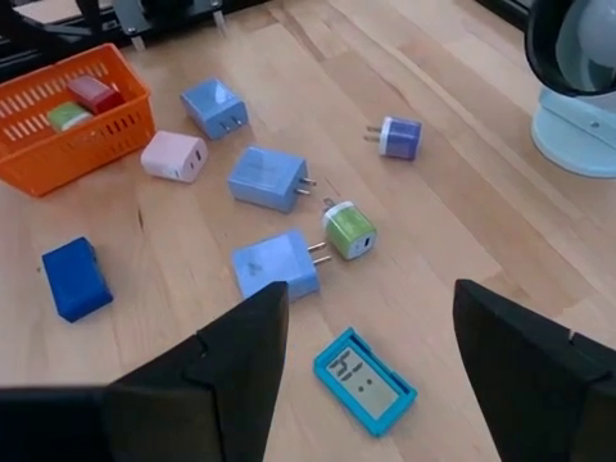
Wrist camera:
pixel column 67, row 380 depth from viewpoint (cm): 30.3
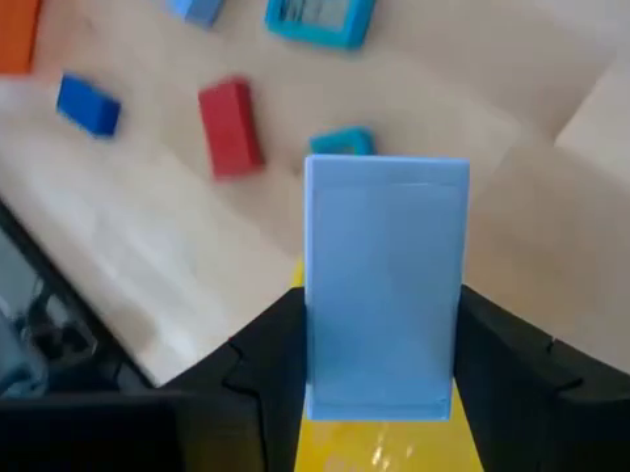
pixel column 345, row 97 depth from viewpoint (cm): 25.2
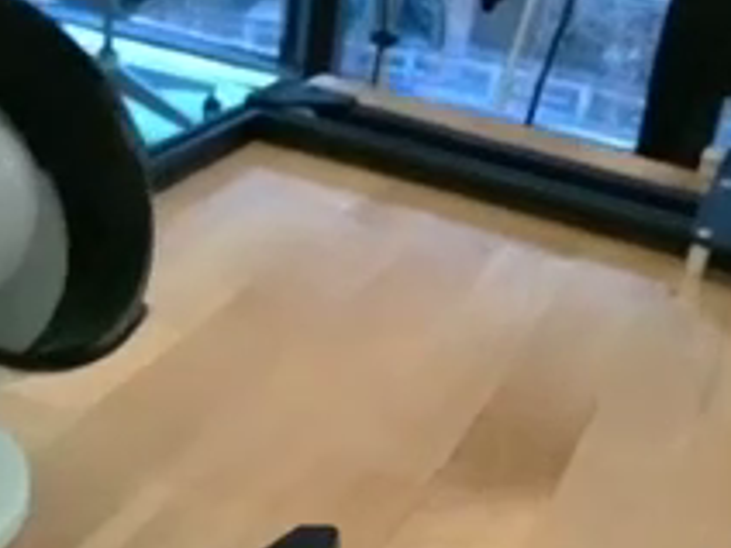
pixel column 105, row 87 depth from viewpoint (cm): 35.3
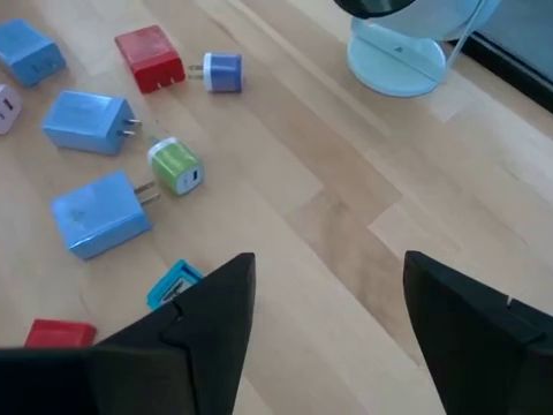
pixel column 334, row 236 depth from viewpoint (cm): 29.5
